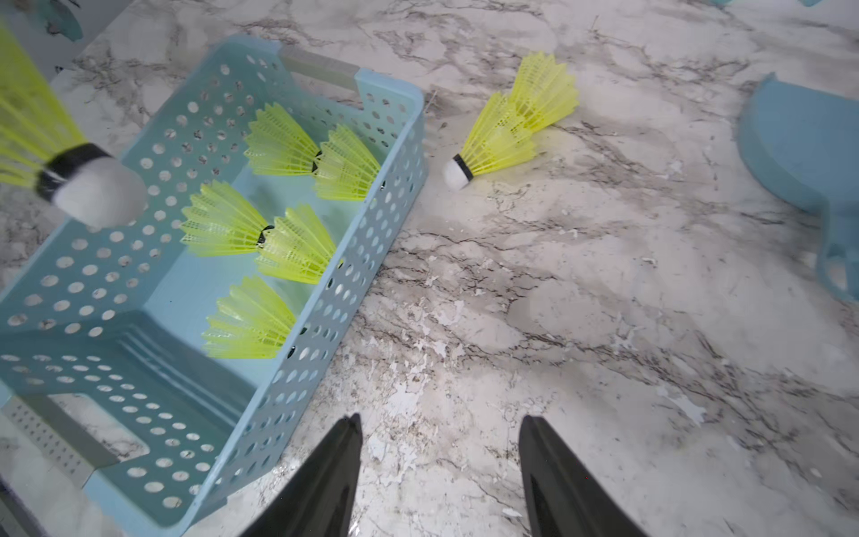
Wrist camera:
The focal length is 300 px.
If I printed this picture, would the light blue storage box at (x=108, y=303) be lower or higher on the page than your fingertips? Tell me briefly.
In the picture, the light blue storage box at (x=108, y=303) appears higher than the fingertips.

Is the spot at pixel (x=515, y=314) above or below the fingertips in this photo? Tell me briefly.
The spot at pixel (x=515, y=314) appears above the fingertips in the photo.

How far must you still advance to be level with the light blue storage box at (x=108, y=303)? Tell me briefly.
Looks like 14.9 centimetres.

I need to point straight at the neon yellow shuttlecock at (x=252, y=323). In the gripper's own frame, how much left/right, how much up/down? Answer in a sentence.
Move the gripper 13.1 centimetres to the left and 4.3 centimetres down.

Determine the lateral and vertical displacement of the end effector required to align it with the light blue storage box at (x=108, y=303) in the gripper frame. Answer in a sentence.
The gripper should go 27.5 centimetres to the left and 5.1 centimetres down.

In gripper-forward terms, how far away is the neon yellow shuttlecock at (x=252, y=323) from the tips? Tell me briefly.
Roughly 11.3 centimetres ahead of the tips.

